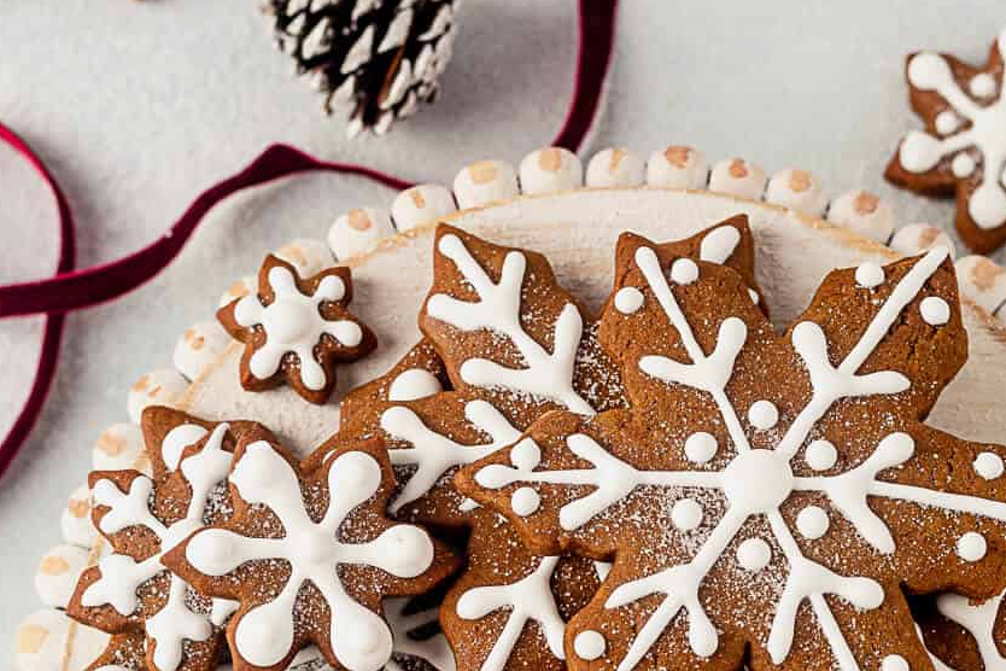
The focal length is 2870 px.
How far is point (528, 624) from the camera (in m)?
0.581
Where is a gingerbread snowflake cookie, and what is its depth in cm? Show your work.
Position in the image: (768, 503)
Endpoints: (569, 634), (964, 361)
Size in pixels = sqrt((964 - 569)^2 + (634 - 361)^2) = 480 px
True size: about 9.6 cm
Depth = focal length * true size / size in pixels = 2870 * 9.6 / 480 = 57.4 cm
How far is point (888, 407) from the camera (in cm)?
57.5
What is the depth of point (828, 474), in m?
0.573
